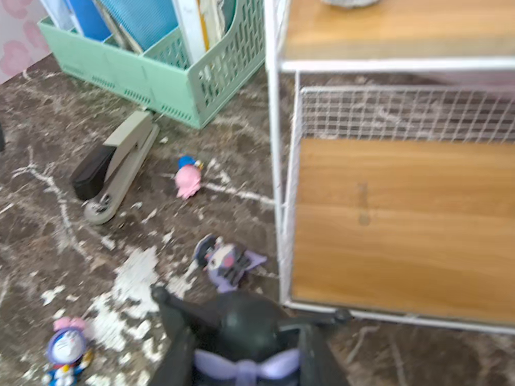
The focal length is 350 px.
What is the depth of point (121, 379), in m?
0.295
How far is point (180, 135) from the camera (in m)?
0.482
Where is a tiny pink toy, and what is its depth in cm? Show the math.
Location: (188, 167)
Edges: (185, 199), (190, 157)
Size in the image = sqrt((190 - 185)^2 + (199 - 157)^2) = 42 px
Actual size: about 4.8 cm
Depth = focal length * actual size / size in the image = 350 * 4.8 / 42 = 40.0 cm
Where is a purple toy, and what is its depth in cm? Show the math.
Location: (226, 261)
Edges: (205, 237), (243, 276)
Size in the image = sqrt((243 - 205)^2 + (276 - 237)^2) = 54 px
Actual size: about 5.2 cm
Depth = focal length * actual size / size in the image = 350 * 5.2 / 54 = 33.7 cm
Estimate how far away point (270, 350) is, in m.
0.094
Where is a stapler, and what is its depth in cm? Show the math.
Location: (102, 177)
Edges: (84, 211), (138, 110)
Size in the image = sqrt((138 - 84)^2 + (211 - 110)^2) = 115 px
Actual size: about 13.8 cm
Depth = focal length * actual size / size in the image = 350 * 13.8 / 115 = 42.0 cm
